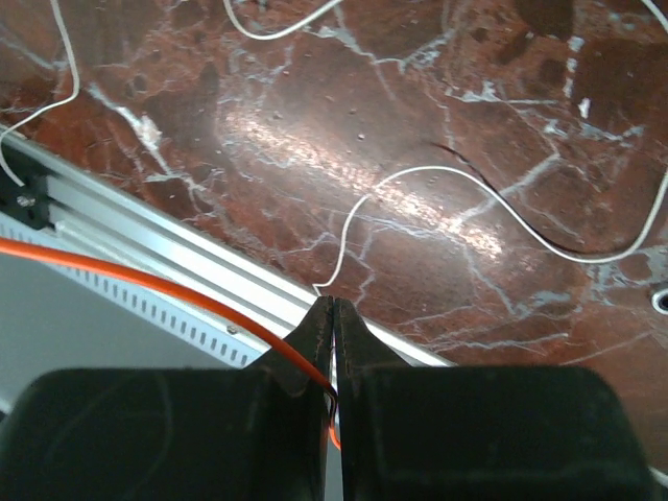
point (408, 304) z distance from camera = 11.8 inches
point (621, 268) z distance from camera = 9.5 inches
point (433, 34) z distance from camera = 8.4 inches
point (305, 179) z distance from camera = 10.9 inches
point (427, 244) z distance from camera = 10.7 inches
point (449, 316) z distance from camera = 11.6 inches
